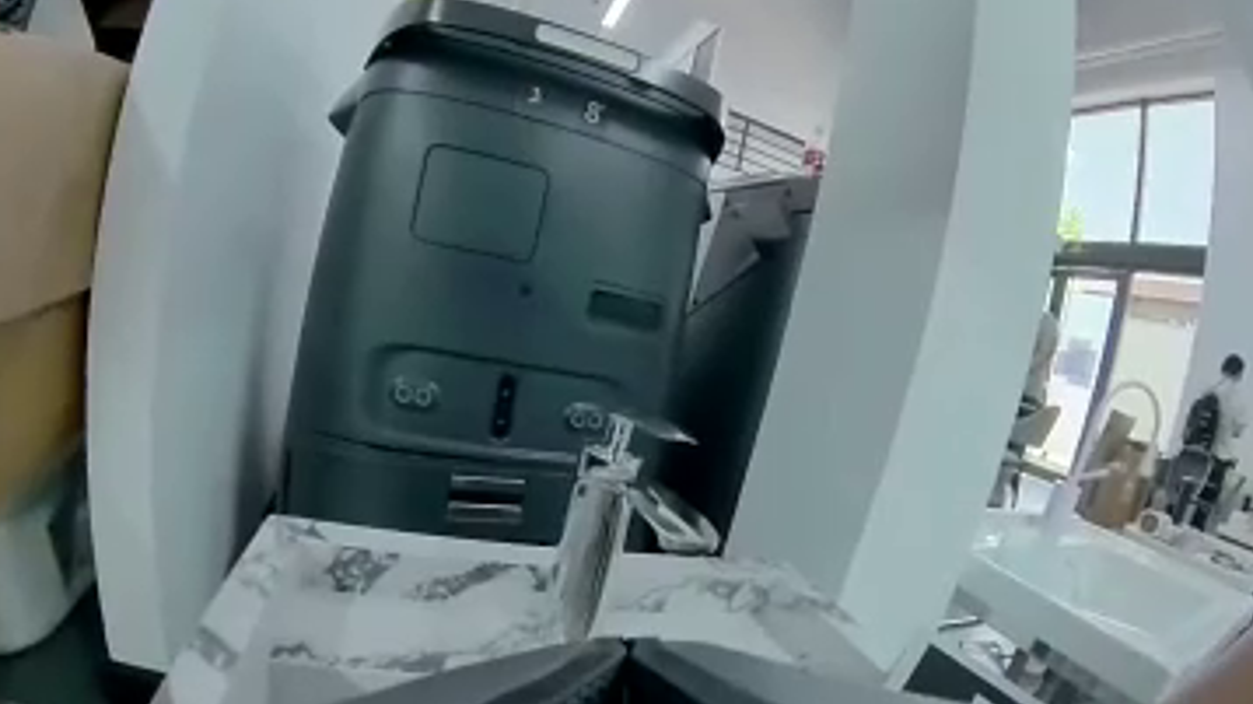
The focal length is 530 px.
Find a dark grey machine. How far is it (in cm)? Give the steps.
Position in the image: (502, 320)
Edges: (320, 248), (686, 306)
Size in pixels = √((686 - 320)² + (306 - 248)²) = 371 px
Physical size ≈ 50.7 cm
Distance from the camera = focal length · physical size / size in pixels = 530 · 50.7 / 371 = 72.4 cm
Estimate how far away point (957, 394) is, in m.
0.516
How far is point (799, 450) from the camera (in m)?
0.645
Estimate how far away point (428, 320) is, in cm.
63.4
